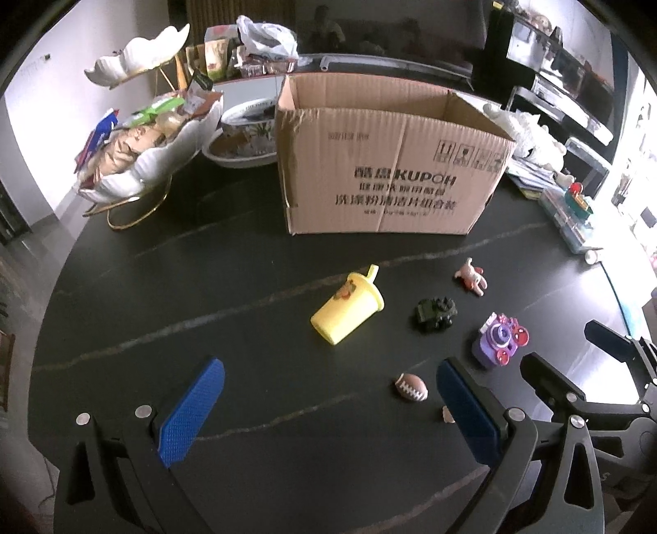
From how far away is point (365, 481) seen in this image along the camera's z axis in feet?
0.53

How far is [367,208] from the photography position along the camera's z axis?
0.25 meters

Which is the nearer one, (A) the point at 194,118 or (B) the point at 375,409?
(B) the point at 375,409

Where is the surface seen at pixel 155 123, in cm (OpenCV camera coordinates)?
(-24.5, -22.9, 23.9)

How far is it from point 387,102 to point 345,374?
32.1 cm

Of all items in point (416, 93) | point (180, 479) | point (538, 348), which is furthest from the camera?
point (416, 93)

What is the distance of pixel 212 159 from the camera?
1.147 ft

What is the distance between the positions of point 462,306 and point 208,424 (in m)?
0.28

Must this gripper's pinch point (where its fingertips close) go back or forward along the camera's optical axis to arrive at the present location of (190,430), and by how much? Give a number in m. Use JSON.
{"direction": "back", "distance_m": 0.061}

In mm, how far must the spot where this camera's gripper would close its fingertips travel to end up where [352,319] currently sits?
80

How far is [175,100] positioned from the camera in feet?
0.82

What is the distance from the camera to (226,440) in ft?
0.57

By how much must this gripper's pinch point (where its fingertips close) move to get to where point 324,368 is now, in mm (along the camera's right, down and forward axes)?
(-4, 37, 81)

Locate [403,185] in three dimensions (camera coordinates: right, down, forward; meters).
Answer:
(0.073, -0.097, 0.226)

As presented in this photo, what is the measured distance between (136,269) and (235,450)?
25.3cm

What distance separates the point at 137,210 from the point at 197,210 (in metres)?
0.13

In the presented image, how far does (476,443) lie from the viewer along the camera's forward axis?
0.211 ft

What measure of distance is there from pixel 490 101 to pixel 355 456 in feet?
5.68

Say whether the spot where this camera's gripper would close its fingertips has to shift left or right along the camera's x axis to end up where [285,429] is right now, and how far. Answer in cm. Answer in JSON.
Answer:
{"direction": "left", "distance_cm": 3.6}

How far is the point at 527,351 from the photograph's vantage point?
0.21 meters

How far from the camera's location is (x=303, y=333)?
22.8 centimetres

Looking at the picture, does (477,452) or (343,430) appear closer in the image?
(477,452)

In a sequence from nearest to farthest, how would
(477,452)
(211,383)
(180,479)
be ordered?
(477,452)
(211,383)
(180,479)

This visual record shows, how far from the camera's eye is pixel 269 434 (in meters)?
0.18

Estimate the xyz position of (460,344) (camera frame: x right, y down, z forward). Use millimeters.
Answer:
(130, 59, 223)

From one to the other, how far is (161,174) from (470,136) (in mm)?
351

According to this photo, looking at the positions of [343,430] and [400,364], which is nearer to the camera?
[343,430]
